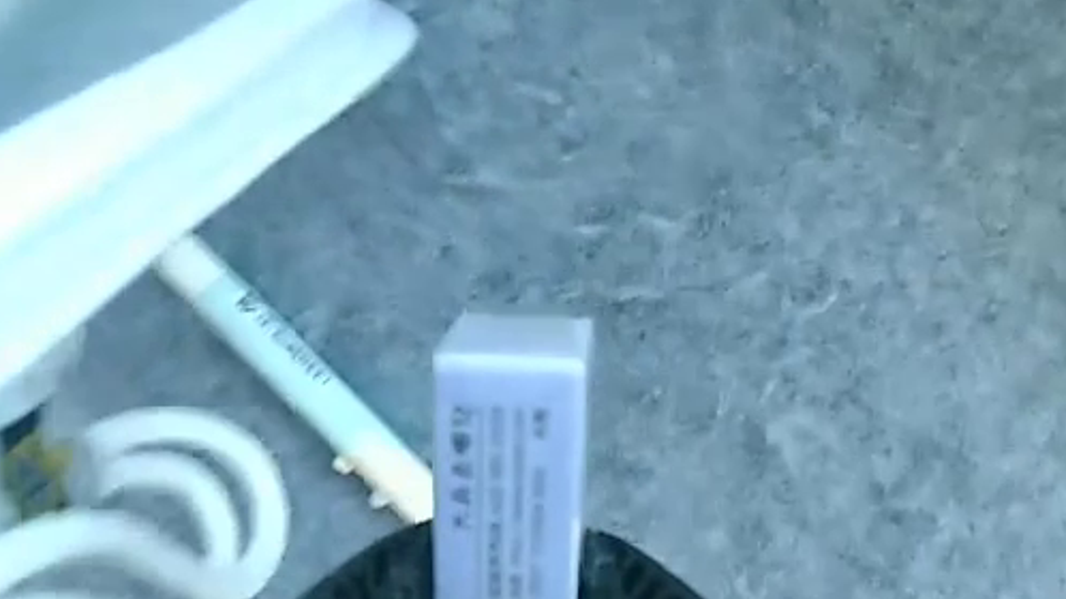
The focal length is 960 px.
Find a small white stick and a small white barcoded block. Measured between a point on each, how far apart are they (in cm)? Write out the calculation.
Small white stick: pixel (371, 452), depth ≈ 22.4 cm
Small white barcoded block: pixel (508, 371), depth ≈ 10.2 cm
Gap across the image ≈ 4.3 cm
Depth gap = 22.4 - 10.2 = 12.2 cm
Straight-line distance = √(gap across the image² + depth gap²) = √(4.3² + 12.2²) = 12.9 cm
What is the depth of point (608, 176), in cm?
22.0
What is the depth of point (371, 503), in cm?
23.6
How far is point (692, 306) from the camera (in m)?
0.226
